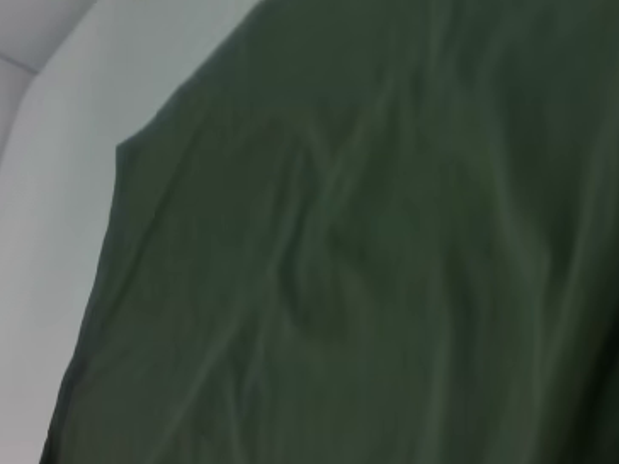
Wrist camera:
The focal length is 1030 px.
Need the closer of the spot at pixel (22, 67) and the spot at pixel (590, 242) to the camera. Answer: The spot at pixel (590, 242).
Need the closer of the spot at pixel (364, 203) and the spot at pixel (4, 63) to the camera. Answer: The spot at pixel (364, 203).
Need the closer of the spot at pixel (337, 418) and the spot at pixel (60, 111) to the camera. Answer: The spot at pixel (337, 418).
So how far is the spot at pixel (230, 133) from the spot at pixel (22, 67)? Answer: 710 mm.
What's the depth to the spot at pixel (230, 133)? Answer: 657 mm.
If I drew a straight line from the spot at pixel (4, 63) to the spot at pixel (364, 203), how long would it be? Answer: 924 mm.
What's the spatial distance between the spot at pixel (590, 242) and the spot at pixel (337, 418)? Answer: 137 mm.
